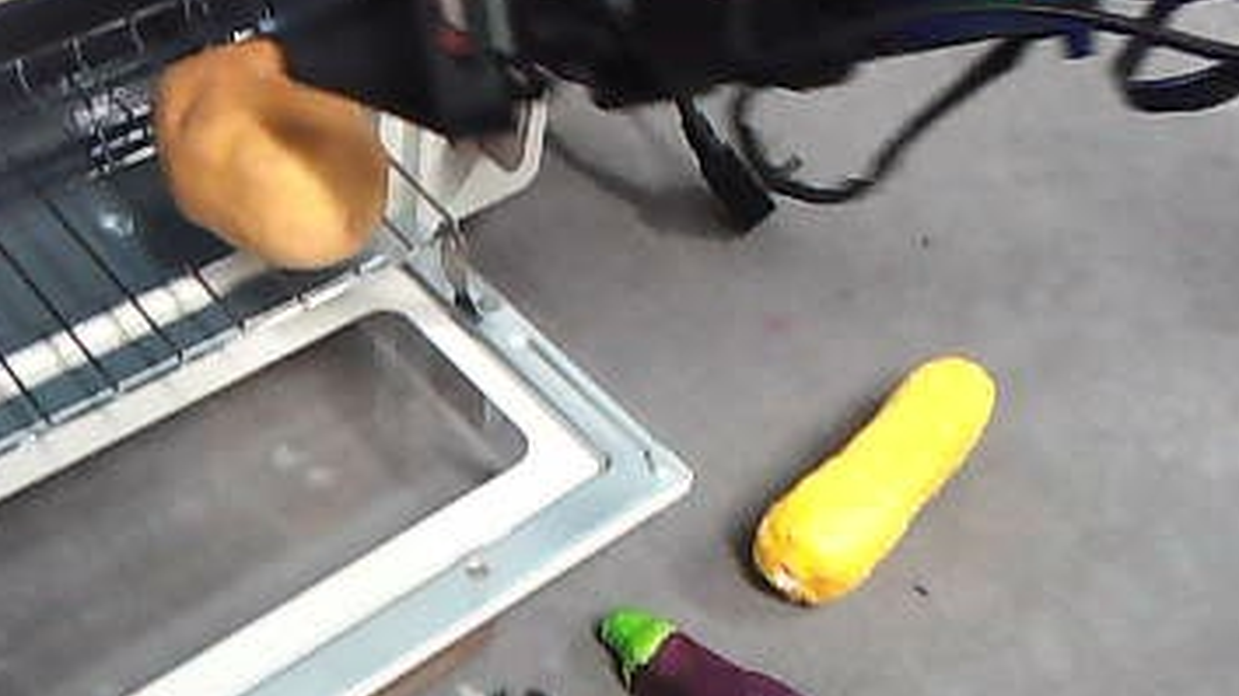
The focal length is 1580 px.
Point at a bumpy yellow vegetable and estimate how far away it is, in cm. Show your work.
Position in the image: (852, 508)
Opposite edges: (844, 445), (916, 517)
Apparent span = √((916 − 844)² + (517 − 445)²) = 102 px
Real span ≈ 3.5 cm
Depth = focal length × real span ÷ apparent span = 1580 × 3.5 ÷ 102 = 54.2 cm
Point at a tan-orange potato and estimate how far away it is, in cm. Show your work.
Position in the image: (278, 162)
Opposite edges: (161, 78), (372, 233)
Apparent span = √((372 − 161)² + (233 − 78)²) = 262 px
Real span ≈ 8.3 cm
Depth = focal length × real span ÷ apparent span = 1580 × 8.3 ÷ 262 = 50.1 cm
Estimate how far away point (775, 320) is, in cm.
64.7
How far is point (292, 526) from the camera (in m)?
0.56
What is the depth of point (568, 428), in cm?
54.6
